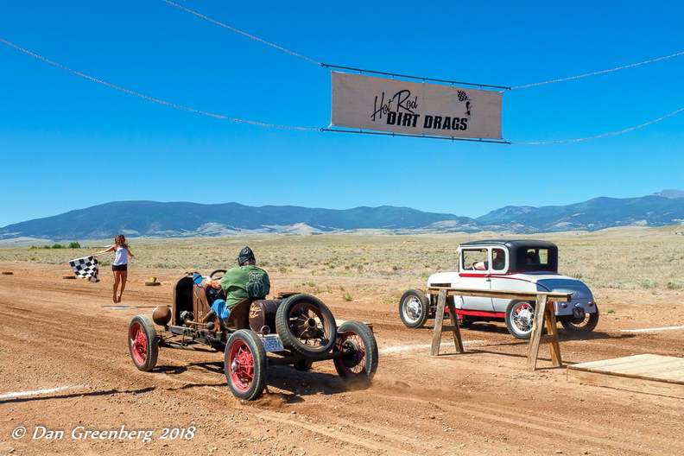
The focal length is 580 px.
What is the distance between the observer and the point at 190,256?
2692 inches

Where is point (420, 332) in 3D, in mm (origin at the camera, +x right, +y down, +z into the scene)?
(1724, 2315, 12695)

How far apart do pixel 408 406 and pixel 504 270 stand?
6.43 metres

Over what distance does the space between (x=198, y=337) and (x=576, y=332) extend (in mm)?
8050

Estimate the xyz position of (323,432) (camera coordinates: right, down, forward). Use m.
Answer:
(-0.18, 2.00, 5.64)

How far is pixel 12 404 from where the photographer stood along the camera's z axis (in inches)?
269

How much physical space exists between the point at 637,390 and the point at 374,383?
10.8 feet

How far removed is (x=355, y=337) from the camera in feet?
25.4

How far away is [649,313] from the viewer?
1515 centimetres

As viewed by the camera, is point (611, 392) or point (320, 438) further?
point (611, 392)

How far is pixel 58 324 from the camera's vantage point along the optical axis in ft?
43.9

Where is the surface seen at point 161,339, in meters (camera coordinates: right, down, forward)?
(-2.77, 1.71, 8.81)

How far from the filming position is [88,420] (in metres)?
6.17

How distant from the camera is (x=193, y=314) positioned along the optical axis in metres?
8.74

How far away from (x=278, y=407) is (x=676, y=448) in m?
3.98

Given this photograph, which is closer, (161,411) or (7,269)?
(161,411)

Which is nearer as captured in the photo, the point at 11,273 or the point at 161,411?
the point at 161,411

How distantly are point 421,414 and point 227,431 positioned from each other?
6.73 feet

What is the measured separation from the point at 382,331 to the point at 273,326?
5.72 metres

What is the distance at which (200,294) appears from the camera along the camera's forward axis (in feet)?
27.6

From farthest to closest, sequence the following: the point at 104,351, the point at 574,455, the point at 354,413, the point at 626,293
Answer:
the point at 626,293 > the point at 104,351 > the point at 354,413 > the point at 574,455

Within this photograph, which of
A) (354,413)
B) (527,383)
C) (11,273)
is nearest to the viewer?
(354,413)

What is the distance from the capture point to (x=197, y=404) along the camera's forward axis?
6.71 metres
